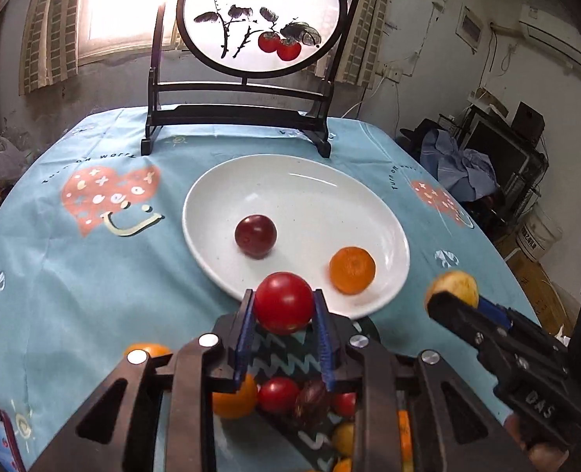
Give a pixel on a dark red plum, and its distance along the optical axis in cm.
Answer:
(255,236), 21.5 cm

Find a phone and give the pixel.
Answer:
[0,440]

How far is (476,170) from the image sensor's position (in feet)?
2.97

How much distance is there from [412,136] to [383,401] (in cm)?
136.3

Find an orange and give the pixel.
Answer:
[352,270]

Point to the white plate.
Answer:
[310,190]

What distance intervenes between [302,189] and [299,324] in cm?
25.5

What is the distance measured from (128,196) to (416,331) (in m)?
0.38

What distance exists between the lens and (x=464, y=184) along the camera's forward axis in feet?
2.78

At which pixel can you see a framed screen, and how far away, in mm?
(244, 116), 421 mm

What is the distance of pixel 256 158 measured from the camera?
1.056 feet

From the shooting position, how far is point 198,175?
0.31 m

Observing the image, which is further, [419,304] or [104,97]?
[104,97]

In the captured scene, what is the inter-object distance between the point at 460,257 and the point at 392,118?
114.9 cm

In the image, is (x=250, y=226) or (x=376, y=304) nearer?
(x=376, y=304)

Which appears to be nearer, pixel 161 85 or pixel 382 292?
pixel 382 292

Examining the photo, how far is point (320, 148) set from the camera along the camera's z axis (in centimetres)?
46.7

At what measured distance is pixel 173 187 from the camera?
0.922 feet

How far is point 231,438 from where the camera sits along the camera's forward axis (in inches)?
4.76

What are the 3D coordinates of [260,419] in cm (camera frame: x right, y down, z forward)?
(-2.1, 13.4, 13.7)

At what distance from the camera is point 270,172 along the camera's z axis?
0.33 m

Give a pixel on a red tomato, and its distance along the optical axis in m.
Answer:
[284, 302], 0.103 m

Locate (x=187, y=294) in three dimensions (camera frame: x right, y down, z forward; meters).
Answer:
(-0.090, 0.052, 0.191)
